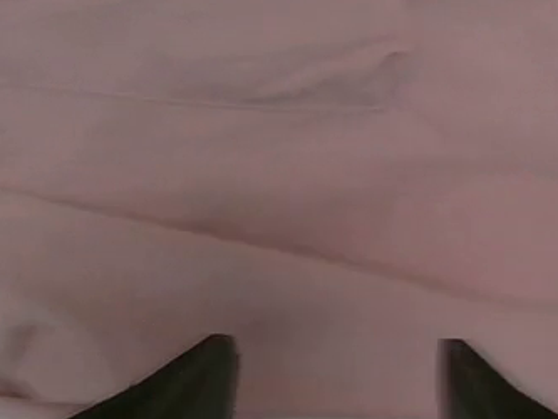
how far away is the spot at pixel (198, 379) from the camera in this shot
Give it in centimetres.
12.4 centimetres
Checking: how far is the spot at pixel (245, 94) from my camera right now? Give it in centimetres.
29.6 centimetres
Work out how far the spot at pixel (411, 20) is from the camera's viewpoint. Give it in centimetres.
30.6 centimetres
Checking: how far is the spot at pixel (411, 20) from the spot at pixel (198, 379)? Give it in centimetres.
23.0 centimetres
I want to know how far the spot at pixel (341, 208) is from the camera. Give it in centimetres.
31.7 centimetres
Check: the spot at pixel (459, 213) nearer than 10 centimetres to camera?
no
